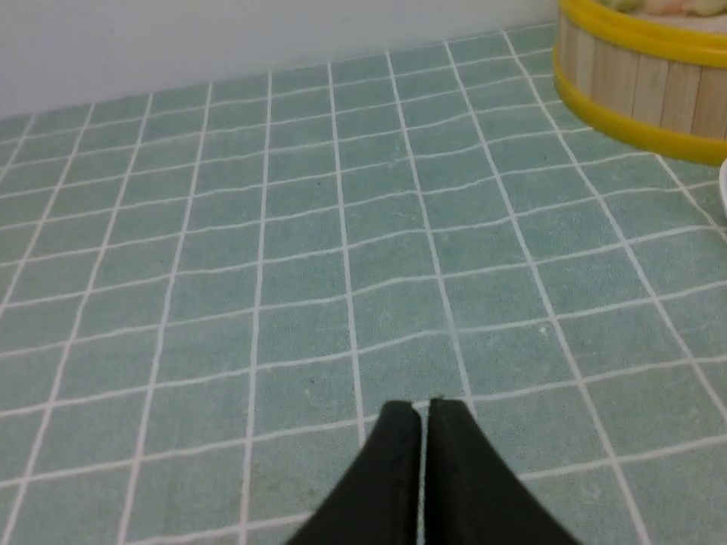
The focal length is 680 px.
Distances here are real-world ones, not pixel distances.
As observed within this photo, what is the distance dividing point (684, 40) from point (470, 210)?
0.140 m

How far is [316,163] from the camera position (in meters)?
0.445

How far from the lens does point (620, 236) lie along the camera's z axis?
0.343 metres

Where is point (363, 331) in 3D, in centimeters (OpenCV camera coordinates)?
(0.0, 2.8, 32.4)

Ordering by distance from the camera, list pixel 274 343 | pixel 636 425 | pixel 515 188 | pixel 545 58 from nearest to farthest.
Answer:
pixel 636 425, pixel 274 343, pixel 515 188, pixel 545 58

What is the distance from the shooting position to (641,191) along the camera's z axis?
1.205 feet

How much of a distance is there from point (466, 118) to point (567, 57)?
7.4 cm

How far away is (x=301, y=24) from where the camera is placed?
1.771 feet

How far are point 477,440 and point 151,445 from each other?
0.750 ft

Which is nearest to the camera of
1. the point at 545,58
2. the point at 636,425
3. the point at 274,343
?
the point at 636,425

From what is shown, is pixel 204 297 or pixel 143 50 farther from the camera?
pixel 143 50

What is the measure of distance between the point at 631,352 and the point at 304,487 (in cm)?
14.8

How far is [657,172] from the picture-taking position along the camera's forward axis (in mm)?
379

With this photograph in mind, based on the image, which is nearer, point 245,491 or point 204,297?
point 245,491

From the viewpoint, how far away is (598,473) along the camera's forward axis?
0.820ft

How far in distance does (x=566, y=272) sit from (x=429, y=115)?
183 millimetres

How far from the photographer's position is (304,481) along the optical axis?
0.269 m

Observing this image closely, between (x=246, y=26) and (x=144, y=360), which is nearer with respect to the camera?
(x=144, y=360)

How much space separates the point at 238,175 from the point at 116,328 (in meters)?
0.139

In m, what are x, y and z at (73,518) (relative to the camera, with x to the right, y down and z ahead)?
(-0.112, 0.096, 0.274)

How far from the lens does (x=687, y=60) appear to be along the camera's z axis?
1.146 ft

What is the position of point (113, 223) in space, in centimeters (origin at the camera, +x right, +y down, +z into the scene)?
(-15.0, -2.9, 42.7)

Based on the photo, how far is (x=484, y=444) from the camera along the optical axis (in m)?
0.096
